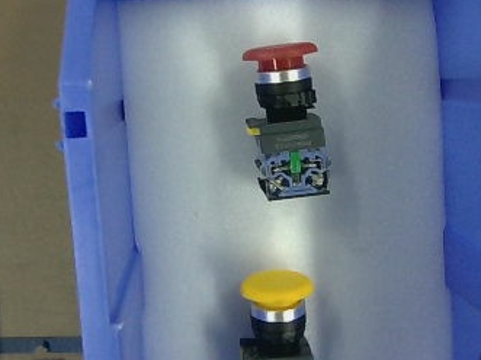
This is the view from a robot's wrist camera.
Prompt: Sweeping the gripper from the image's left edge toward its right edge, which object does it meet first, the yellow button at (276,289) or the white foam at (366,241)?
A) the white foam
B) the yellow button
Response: B)

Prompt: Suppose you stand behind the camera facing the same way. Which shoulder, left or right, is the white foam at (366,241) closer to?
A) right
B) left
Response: A)

